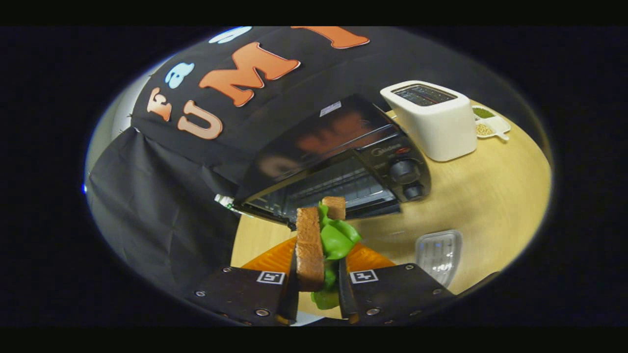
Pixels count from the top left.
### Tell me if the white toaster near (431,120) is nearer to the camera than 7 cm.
nope

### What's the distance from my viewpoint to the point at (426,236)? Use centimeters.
roughly 19.2 cm

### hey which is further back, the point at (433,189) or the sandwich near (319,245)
the point at (433,189)

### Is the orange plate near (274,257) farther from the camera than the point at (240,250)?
nope

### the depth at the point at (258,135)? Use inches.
roughly 30.4 in

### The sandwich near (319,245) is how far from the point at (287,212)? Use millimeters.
roughly 331 mm

